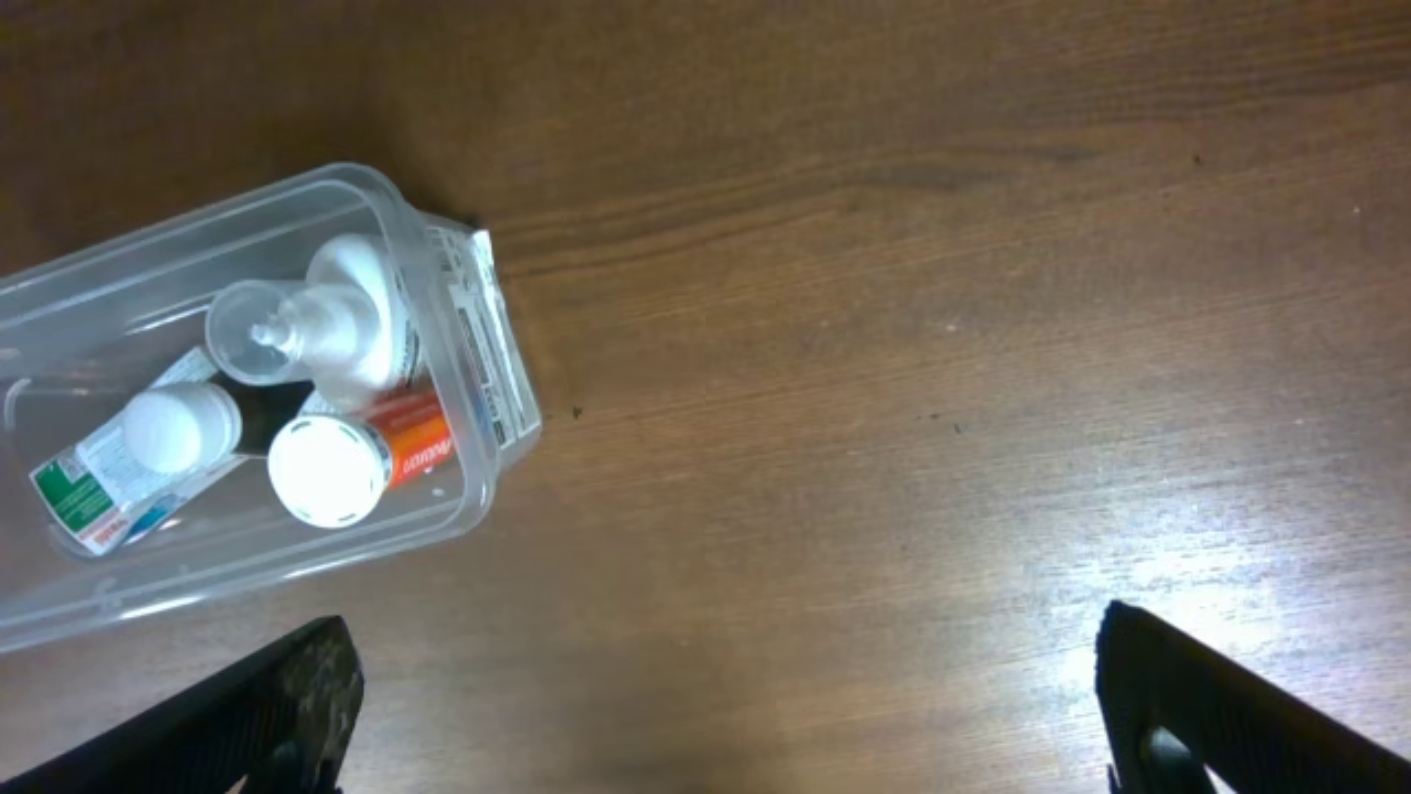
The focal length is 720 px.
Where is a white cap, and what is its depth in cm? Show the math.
Pixel: (184, 415)
Edge pixels: (172, 384), (191, 468)
Size in the image = sqrt((191 - 172)^2 + (468 - 384)^2) = 86 px
Physical size: about 2.9 cm
Depth = focal length * physical size / size in the image = 720 * 2.9 / 86 = 24.3 cm
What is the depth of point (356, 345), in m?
0.231
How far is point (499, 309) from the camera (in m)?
0.315
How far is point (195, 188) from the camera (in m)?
0.348
